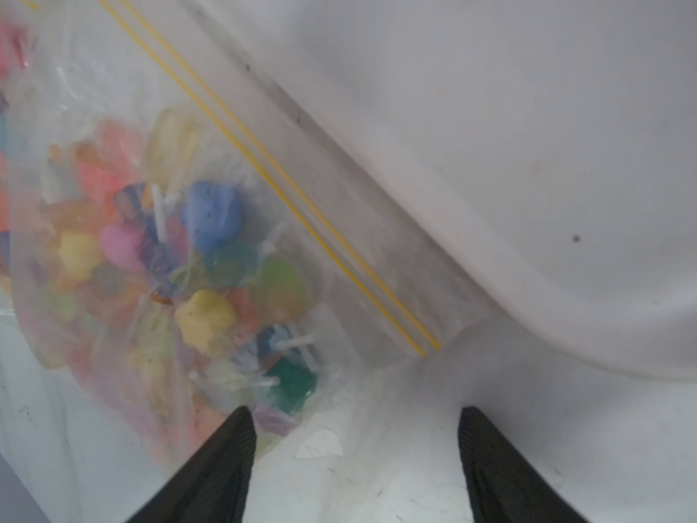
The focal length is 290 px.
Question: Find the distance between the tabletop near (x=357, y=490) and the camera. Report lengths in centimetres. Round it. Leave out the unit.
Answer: 13

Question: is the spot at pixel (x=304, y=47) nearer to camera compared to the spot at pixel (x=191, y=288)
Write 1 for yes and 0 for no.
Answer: 1

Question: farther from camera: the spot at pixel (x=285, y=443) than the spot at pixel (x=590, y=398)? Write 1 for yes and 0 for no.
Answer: 1

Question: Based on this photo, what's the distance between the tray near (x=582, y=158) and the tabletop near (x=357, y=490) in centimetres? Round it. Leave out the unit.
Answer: 14

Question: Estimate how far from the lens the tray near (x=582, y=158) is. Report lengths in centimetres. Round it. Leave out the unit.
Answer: 6

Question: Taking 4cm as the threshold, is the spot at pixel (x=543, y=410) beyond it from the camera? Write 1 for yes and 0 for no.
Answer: 1

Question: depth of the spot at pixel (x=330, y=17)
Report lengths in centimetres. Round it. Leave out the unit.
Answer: 8

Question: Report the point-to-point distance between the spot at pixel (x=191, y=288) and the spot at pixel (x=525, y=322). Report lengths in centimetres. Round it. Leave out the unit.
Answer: 11

